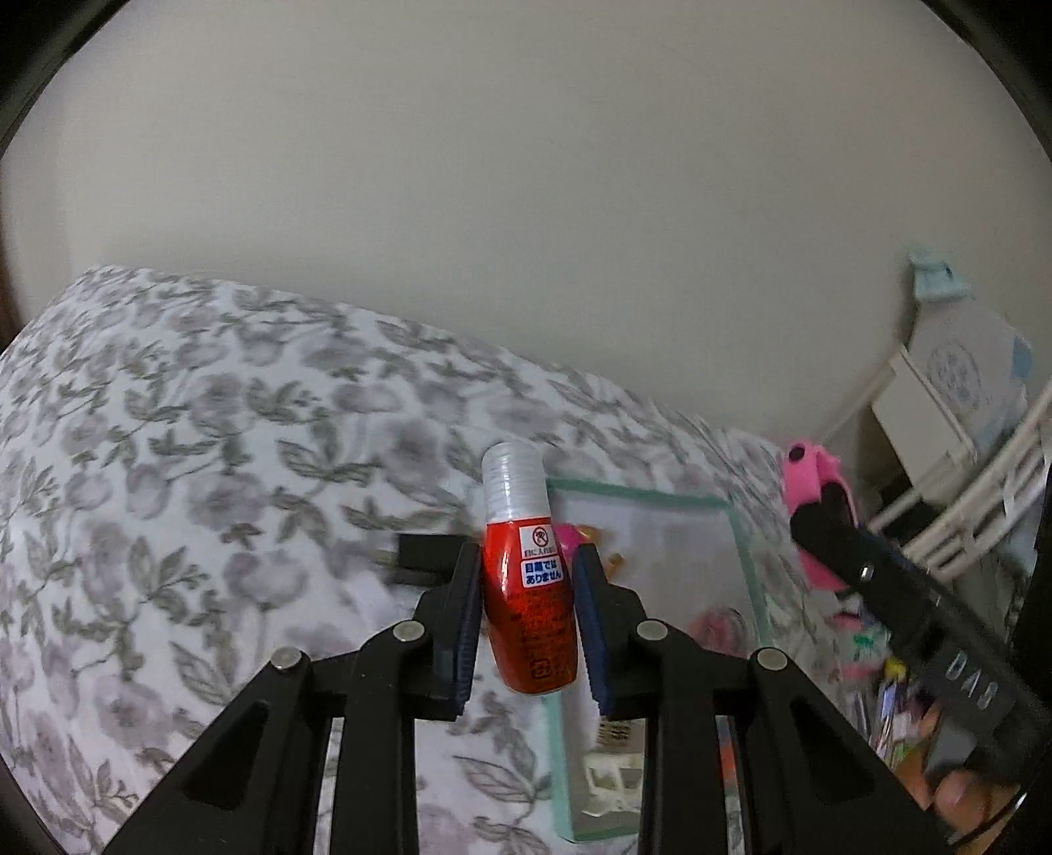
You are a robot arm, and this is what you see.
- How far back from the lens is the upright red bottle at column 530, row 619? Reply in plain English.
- In camera coordinates, the upright red bottle at column 530, row 619 has a depth of 10.5 centimeters.
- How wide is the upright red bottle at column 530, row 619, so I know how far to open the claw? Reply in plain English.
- A grasp on the upright red bottle at column 530, row 619 requires a jaw opening of about 2.4 centimeters.
